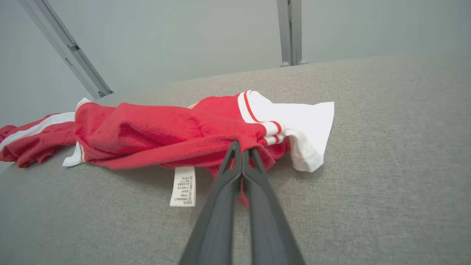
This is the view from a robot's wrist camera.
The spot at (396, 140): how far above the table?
0.0 cm
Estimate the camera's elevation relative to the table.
16.0 cm
